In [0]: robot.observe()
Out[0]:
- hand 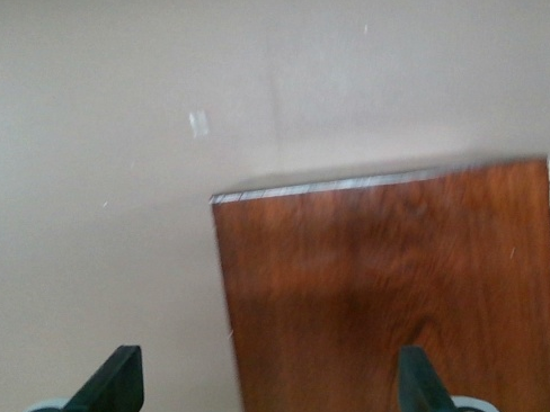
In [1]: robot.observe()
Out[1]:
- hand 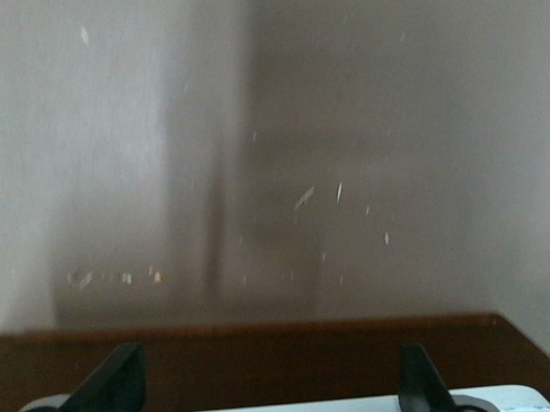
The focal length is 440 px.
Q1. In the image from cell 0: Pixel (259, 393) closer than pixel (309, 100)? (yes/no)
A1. Yes

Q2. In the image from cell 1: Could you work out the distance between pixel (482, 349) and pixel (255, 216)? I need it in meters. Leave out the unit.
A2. 0.173

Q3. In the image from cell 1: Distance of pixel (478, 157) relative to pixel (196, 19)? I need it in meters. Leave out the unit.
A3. 0.196

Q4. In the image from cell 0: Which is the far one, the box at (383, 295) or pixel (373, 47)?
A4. pixel (373, 47)

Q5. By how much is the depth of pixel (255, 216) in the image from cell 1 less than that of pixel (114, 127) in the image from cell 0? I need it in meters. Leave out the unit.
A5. 0.284

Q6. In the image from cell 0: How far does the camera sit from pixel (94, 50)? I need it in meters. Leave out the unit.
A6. 0.547

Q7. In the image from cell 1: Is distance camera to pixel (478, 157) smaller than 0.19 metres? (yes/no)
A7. No

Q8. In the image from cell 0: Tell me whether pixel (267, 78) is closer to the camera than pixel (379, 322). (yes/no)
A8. No

